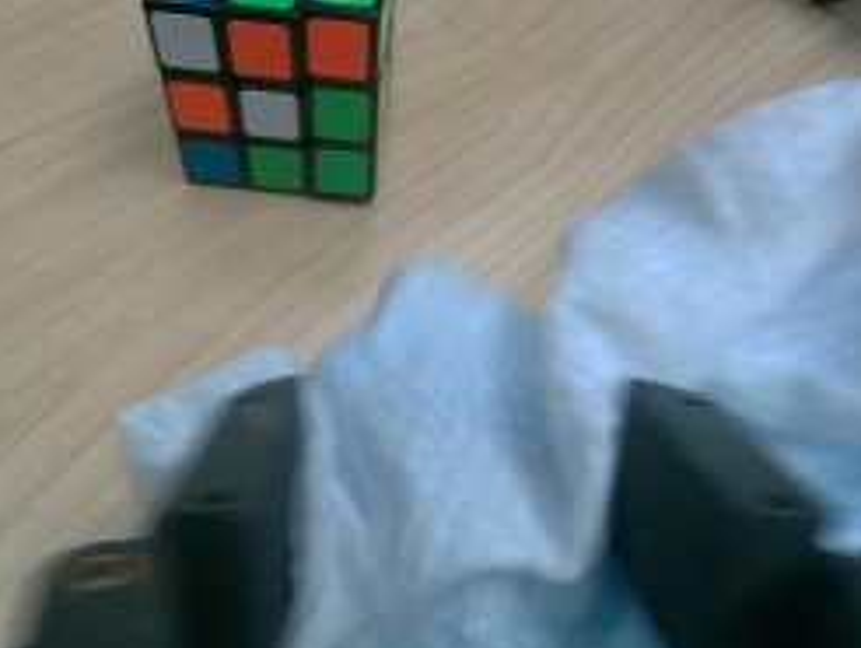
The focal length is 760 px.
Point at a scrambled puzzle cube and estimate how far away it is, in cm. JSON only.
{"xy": [271, 57], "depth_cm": 18.3}
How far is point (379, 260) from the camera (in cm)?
21.2
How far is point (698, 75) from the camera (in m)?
0.264
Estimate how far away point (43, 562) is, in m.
0.163
